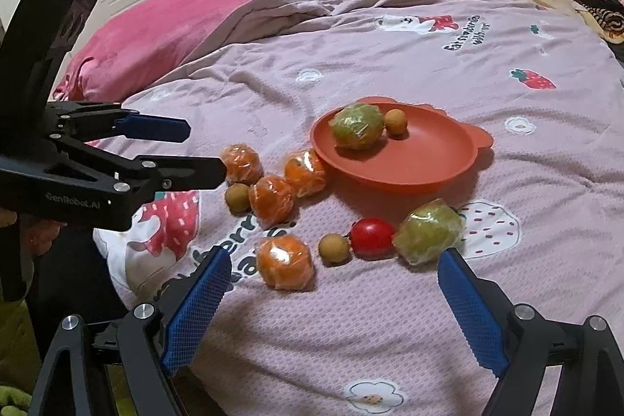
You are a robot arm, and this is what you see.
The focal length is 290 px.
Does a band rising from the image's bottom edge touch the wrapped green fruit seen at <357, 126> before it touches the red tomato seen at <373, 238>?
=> No.
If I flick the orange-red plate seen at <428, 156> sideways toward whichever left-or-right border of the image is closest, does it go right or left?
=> Right.
